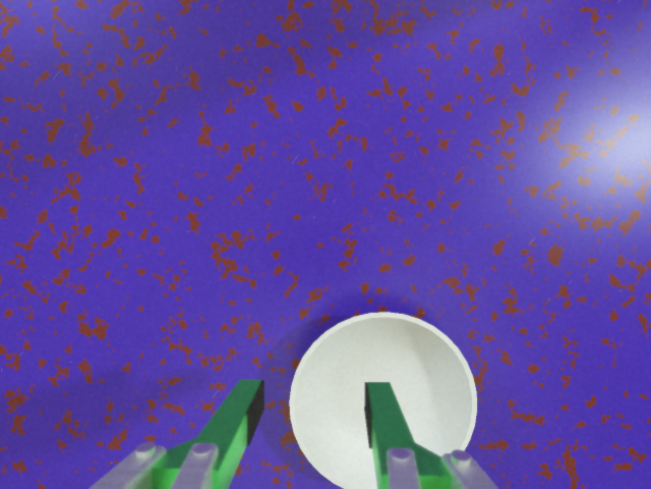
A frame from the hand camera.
1. From the wrist camera, does the bowl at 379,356 show up left or right of the gripper? Format: JSON
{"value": "right"}
2. Tell me the horizontal and vertical moves to align the end effector with the point at 616,221. [m] Format: JSON Count left and up as positive.
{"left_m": -0.191, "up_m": 0.067}
3. Figure out the three-component gripper-frame offset to the point at 49,136. [m] Format: JSON Use signs: + is left and up and forward.
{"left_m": 0.180, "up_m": 0.123, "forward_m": 0.099}
